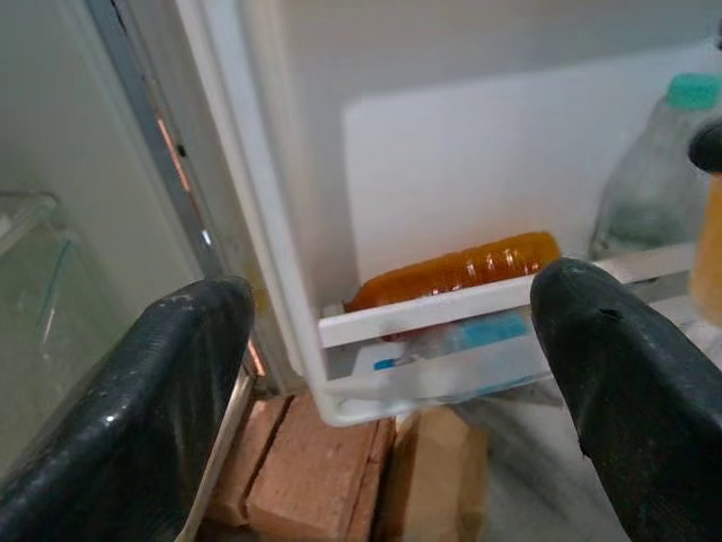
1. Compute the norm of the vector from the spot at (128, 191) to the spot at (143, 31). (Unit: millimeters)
Looks like 119 mm.
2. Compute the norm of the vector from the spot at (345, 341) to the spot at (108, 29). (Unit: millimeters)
Looks like 231 mm.
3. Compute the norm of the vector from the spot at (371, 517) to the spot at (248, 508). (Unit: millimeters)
Looks like 142 mm.
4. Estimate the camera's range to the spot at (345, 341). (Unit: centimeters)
Roughly 31.8 cm from the viewpoint.
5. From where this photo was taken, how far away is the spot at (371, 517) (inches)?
The spot at (371, 517) sits about 19.8 in away.
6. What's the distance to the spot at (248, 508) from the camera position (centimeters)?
Somewhere near 44.0 cm.
